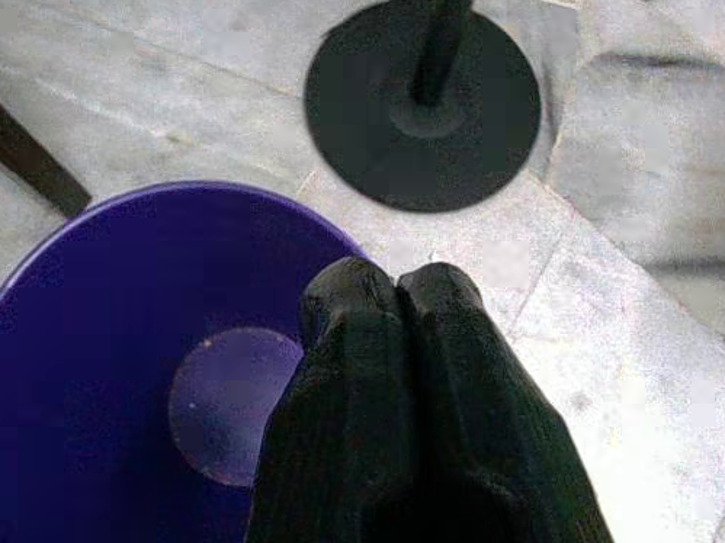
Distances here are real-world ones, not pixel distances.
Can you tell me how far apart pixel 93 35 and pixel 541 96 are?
0.574 metres

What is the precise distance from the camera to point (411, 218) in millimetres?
704

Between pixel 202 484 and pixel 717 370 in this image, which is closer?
pixel 202 484

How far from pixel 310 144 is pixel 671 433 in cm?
53.0

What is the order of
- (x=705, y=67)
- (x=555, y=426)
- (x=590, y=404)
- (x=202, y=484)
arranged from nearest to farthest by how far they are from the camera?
(x=555, y=426) < (x=202, y=484) < (x=590, y=404) < (x=705, y=67)

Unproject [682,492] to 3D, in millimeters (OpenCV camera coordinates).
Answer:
(346, 240, 658)

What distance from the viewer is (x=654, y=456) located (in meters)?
0.665

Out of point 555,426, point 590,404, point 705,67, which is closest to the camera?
point 555,426

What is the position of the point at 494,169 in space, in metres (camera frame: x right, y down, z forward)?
(0.157, -0.121, 0.709)

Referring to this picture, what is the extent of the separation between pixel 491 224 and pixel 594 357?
7.55 inches

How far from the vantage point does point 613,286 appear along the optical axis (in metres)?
0.705

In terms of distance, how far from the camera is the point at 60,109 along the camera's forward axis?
2.328ft

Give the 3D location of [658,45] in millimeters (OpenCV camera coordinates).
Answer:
(387, -295, 782)

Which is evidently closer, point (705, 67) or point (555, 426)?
point (555, 426)

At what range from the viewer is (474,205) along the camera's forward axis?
706 millimetres

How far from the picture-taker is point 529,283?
0.698 metres

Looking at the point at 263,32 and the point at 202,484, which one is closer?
the point at 202,484

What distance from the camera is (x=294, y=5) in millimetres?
763

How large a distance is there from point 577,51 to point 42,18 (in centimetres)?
68.9

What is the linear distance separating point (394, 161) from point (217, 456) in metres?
0.385

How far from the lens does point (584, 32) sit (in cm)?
77.8

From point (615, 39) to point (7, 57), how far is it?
2.549ft

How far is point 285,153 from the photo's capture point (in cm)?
71.7
